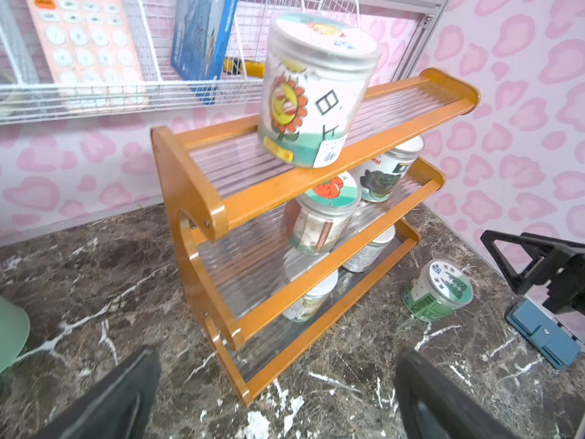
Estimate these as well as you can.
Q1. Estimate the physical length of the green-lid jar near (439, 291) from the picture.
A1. It comes to about 11.5 cm.

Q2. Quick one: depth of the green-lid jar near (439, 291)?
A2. It's about 42.1 cm away.

